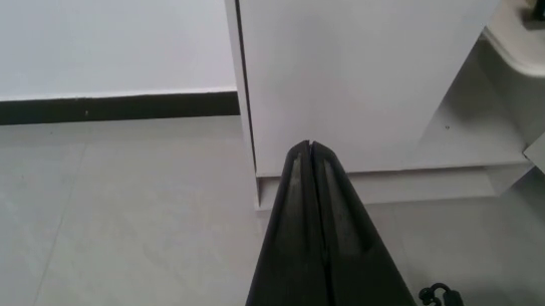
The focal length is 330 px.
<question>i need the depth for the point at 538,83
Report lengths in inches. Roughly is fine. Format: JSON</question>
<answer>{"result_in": 23}</answer>
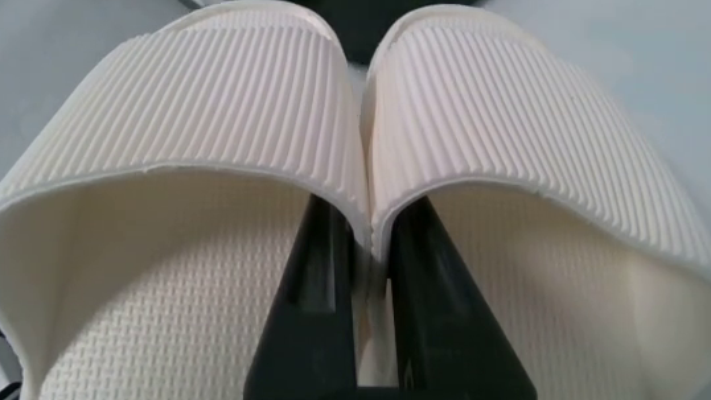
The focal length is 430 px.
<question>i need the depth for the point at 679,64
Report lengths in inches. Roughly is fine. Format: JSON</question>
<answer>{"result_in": 10}</answer>
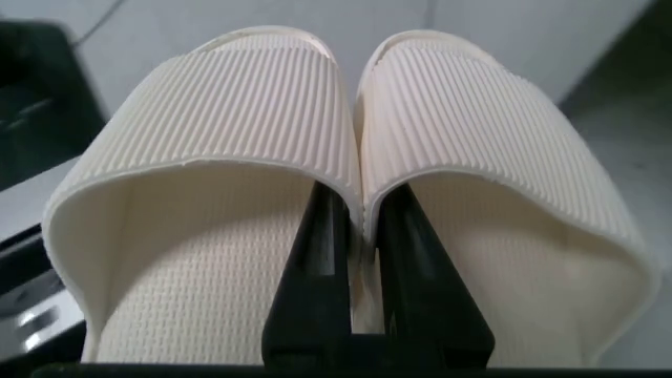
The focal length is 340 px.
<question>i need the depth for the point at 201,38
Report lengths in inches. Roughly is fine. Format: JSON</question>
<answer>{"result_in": 36}</answer>
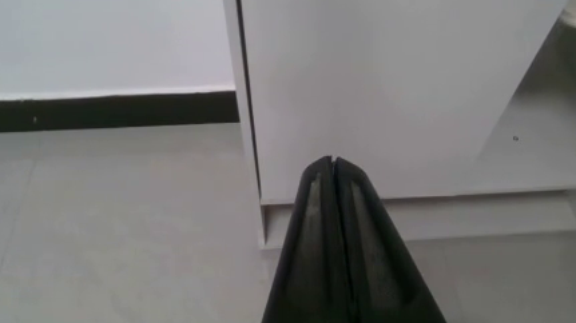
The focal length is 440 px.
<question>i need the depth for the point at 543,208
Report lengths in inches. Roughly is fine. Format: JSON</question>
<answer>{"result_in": 29}</answer>
